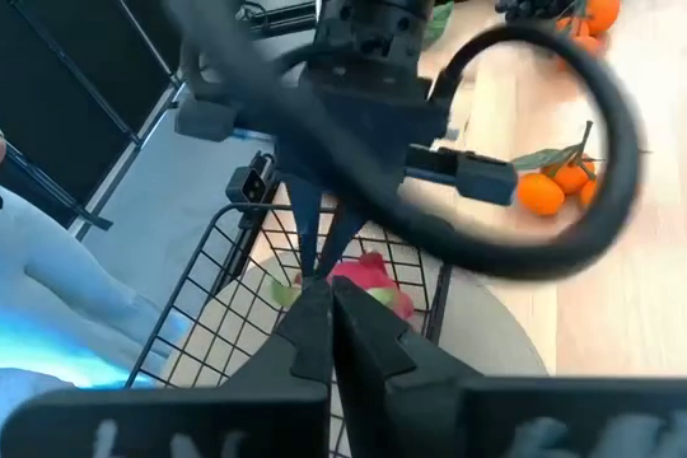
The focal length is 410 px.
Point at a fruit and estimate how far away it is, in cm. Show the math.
Location: (541, 196)
Edge pixels: (529, 210), (550, 178)
Span in the image = √((550 − 529)² + (210 − 178)²) = 38 px
Real span ≈ 3.5 cm
Depth = focal length × real span ÷ span in the image = 410 × 3.5 ÷ 38 = 37.8 cm
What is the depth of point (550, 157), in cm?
38.9
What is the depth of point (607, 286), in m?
0.347
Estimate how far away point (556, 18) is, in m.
0.541
